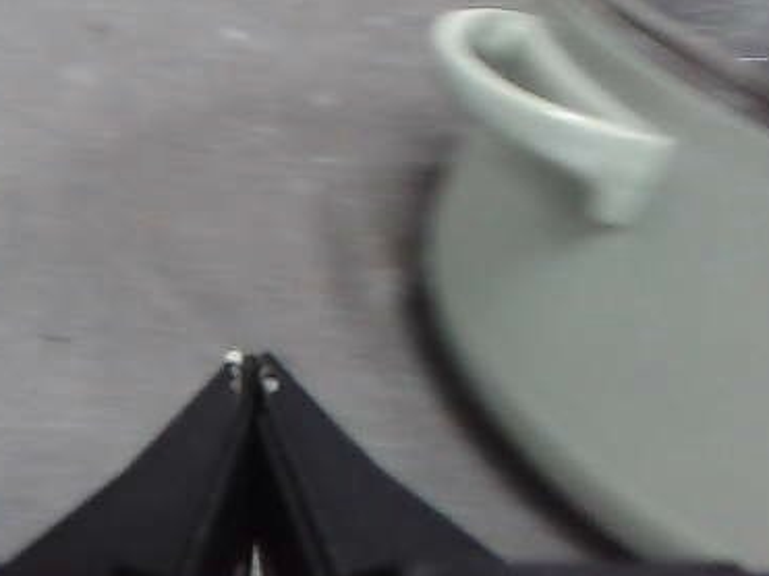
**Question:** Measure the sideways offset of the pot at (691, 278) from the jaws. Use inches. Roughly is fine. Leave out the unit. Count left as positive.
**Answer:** -4

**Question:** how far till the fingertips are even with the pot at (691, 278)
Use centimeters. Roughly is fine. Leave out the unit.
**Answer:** 8

